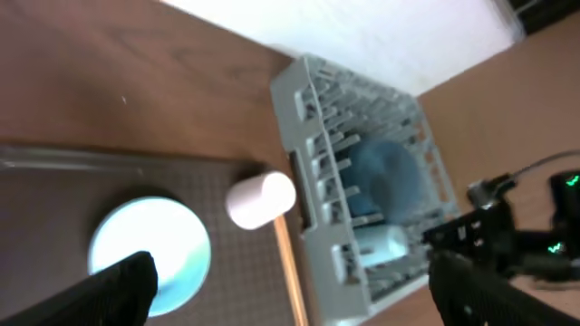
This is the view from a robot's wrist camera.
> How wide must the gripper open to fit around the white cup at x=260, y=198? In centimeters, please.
6.6 centimeters
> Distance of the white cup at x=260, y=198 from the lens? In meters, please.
0.397 meters
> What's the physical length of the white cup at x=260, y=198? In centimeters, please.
10.3 centimeters
